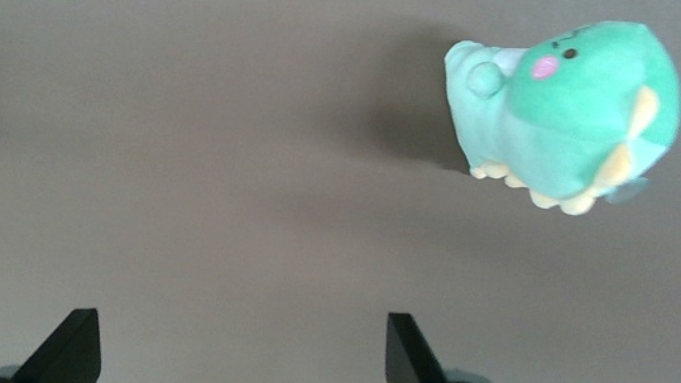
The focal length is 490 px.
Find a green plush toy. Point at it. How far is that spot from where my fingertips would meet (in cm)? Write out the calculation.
Where the fingertips would meet: at (247, 324), depth ~ 16.4 cm
Green plush toy: at (567, 118), depth ~ 31.3 cm
Ahead = object depth - fingertip depth = 31.3 - 16.4 = 14.9 cm
Right of the fingertips ~ 19.6 cm
Down from the fingertips ~ -7.8 cm
Total distance = sqrt(ahead**2 + right**2 + down**2) = sqrt(14.9**2 + 19.6**2 + (-7.8)**2) = 25.8 cm
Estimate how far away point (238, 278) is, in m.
0.532
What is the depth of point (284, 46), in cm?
46.2
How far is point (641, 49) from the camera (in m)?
0.303
